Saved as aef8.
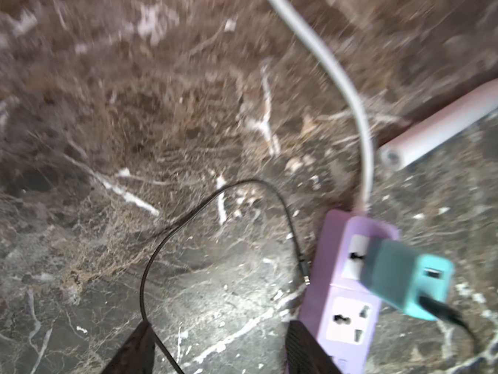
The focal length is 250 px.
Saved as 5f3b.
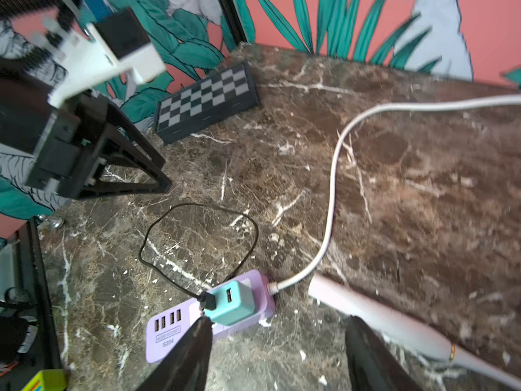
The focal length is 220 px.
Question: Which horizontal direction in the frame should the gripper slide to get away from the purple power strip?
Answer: right

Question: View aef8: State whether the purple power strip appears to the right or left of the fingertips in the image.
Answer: right

